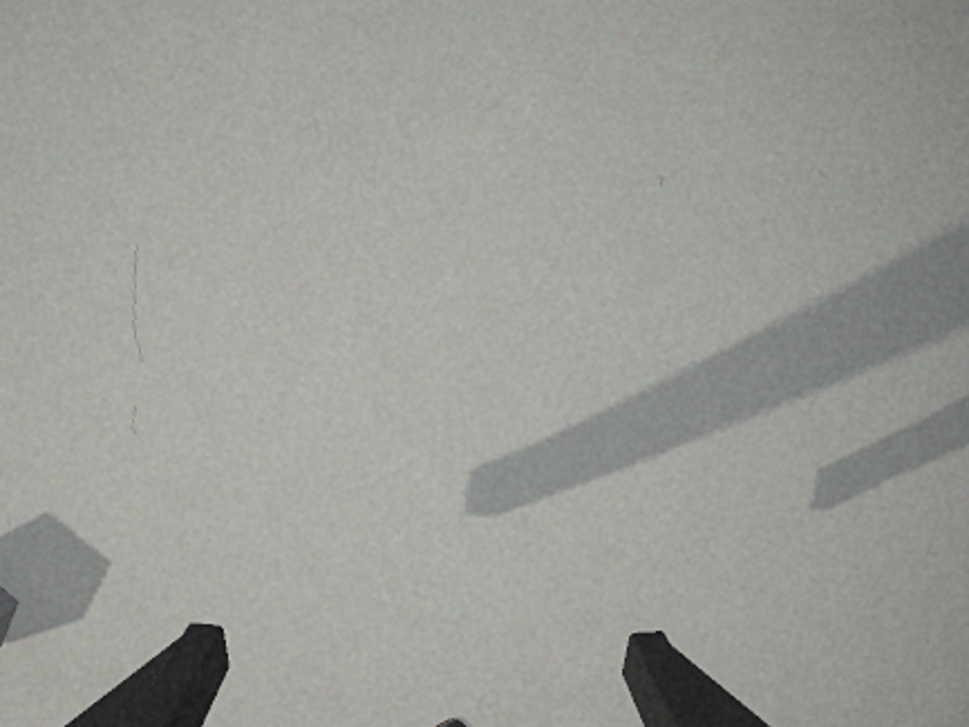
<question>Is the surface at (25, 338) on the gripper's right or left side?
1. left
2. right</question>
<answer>1</answer>
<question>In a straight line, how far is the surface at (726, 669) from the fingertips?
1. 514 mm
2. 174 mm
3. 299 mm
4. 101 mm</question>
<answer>4</answer>
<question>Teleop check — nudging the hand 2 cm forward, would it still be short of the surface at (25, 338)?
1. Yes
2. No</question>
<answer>1</answer>
